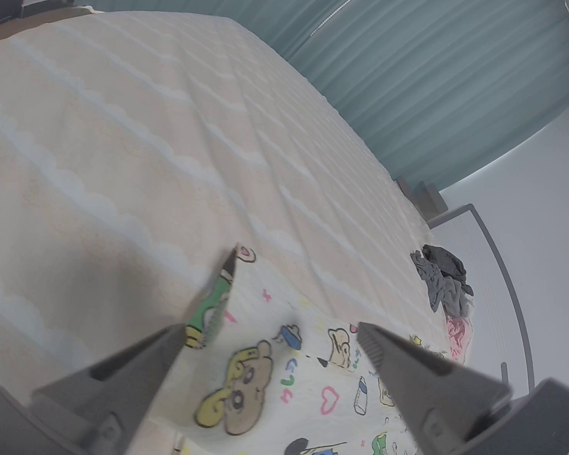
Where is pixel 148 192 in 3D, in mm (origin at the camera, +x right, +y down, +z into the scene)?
(-96, -25, 122)

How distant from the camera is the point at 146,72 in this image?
165mm

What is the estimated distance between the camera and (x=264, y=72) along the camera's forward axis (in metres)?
0.455

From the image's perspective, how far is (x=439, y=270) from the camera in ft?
2.377

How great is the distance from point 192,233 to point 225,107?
0.195 meters

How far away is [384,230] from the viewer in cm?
49.9

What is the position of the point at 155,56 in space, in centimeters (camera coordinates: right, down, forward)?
(-17.3, -23.7, 18.8)

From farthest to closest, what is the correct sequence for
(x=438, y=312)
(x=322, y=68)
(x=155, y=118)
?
(x=322, y=68)
(x=438, y=312)
(x=155, y=118)

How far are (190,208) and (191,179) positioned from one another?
1.08 inches

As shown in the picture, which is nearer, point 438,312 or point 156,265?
point 156,265

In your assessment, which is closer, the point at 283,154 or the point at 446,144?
the point at 283,154

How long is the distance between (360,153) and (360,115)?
2.167 ft

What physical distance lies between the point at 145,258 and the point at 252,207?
10.7 centimetres

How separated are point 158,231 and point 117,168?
0.189 feet

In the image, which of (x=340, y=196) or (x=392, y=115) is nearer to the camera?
(x=340, y=196)

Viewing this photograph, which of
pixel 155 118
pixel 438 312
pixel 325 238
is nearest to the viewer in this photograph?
pixel 155 118

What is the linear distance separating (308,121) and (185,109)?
1.194 feet

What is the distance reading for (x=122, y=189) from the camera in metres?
0.110

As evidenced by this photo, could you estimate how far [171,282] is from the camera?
110mm

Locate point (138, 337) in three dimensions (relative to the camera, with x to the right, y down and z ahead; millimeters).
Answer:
(-78, 60, 83)

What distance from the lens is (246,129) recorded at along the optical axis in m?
0.242

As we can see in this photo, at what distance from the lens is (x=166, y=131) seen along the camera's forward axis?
0.503 ft

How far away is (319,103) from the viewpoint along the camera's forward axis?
2.393 feet
